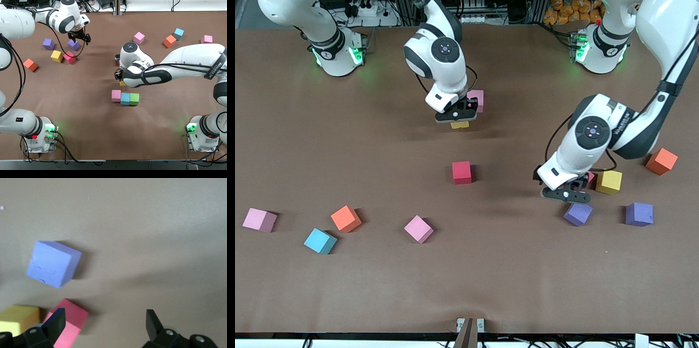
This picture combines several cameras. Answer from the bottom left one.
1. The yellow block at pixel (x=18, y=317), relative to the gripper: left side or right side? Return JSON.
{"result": "left"}
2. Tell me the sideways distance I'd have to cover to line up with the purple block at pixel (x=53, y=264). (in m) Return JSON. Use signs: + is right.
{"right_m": -0.087}
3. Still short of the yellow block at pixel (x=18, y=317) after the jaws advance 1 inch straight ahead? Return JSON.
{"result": true}
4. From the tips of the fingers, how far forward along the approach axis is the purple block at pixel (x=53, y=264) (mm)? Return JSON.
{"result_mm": 56}
